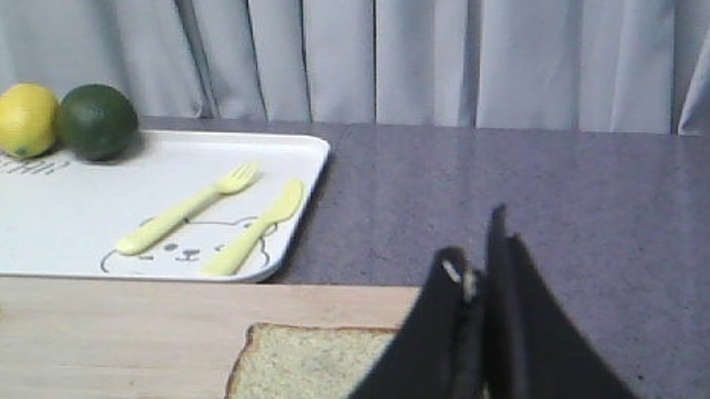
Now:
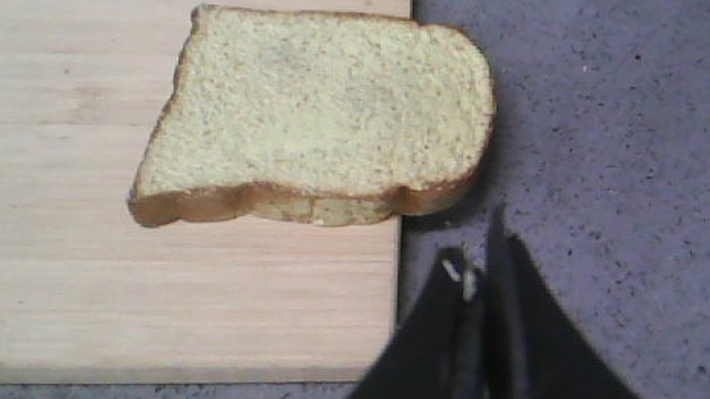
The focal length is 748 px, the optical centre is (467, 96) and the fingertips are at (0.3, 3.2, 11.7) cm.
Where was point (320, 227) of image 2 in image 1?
out of view
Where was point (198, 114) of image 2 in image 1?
out of view
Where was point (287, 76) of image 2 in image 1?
[325, 382]
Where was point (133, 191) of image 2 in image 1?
out of view
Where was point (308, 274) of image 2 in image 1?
out of view
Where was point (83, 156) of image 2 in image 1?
out of view
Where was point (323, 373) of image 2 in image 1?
out of view
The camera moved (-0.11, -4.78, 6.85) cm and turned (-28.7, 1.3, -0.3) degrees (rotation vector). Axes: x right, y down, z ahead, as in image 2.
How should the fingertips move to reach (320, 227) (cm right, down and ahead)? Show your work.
Same point in image 1: out of view, so can't triangulate
Depth by eye ≈ 30.6 cm
Right of the camera = (x − centre x) × depth ÷ focal length = (320 − 467) × 30.6 ÷ 748 = -6.0 cm
Down from the camera = (y − centre y) × depth ÷ focal length = (227 − 96) × 30.6 ÷ 748 = 5.4 cm
From the fingertips = (right, down, depth) − fingertips = (-6.0, 5.4, 30.6) − (0.3, 3.2, 11.7) = (-6.3, 2.2, 18.9) cm
Would the fingertips close on that exact spot? no
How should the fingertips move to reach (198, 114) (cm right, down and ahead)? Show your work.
Same point in image 1: out of view, so can't triangulate
Depth by eye ≈ 32.0 cm
Right of the camera = (x − centre x) × depth ÷ focal length = (198 − 467) × 32.0 ÷ 748 = -11.5 cm
Down from the camera = (y − centre y) × depth ÷ focal length = (114 − 96) × 32.0 ÷ 748 = 0.8 cm
From the fingertips = (right, down, depth) − fingertips = (-11.5, 0.8, 32.0) − (0.3, 3.2, 11.7) = (-11.8, -2.4, 20.3) cm
Would the fingertips close on that exact spot? no
